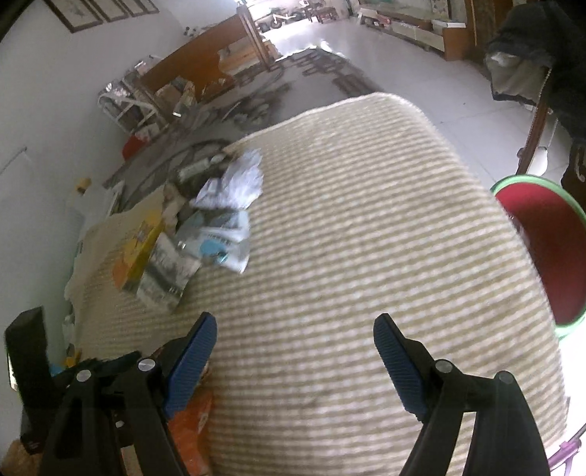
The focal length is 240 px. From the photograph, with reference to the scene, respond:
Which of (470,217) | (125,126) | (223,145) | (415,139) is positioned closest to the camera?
(470,217)

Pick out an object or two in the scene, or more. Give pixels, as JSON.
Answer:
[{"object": "red basin", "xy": [550, 256]}]

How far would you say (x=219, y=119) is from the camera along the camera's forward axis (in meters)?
0.48

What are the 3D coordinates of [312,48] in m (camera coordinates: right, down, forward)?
(0.051, -0.529, 0.517)

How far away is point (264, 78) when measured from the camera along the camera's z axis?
506mm

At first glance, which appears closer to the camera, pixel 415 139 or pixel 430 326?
pixel 430 326

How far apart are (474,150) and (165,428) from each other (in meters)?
1.53

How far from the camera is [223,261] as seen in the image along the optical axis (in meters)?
0.24

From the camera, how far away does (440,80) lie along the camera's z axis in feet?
4.50

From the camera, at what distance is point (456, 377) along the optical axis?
5.8cm

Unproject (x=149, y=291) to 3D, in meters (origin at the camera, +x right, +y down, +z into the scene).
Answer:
(-0.164, 0.059, 0.237)

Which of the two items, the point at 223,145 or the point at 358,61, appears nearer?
the point at 223,145

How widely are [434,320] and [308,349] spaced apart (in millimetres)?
108

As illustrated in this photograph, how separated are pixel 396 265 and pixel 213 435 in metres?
0.25

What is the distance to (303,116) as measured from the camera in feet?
1.14

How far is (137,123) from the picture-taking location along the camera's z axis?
909mm

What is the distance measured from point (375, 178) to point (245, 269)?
170 millimetres

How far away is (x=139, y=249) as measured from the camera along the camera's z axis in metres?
0.30
